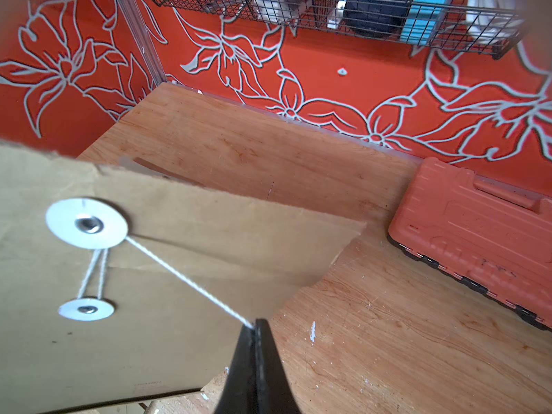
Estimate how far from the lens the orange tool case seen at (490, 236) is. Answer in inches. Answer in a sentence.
From the look of it, the orange tool case seen at (490, 236) is 16 in from the camera.
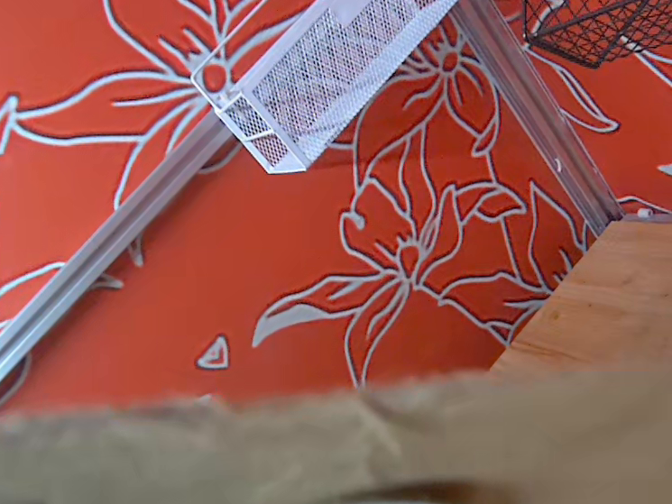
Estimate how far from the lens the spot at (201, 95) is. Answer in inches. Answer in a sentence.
From the look of it, the spot at (201, 95) is 26 in from the camera.
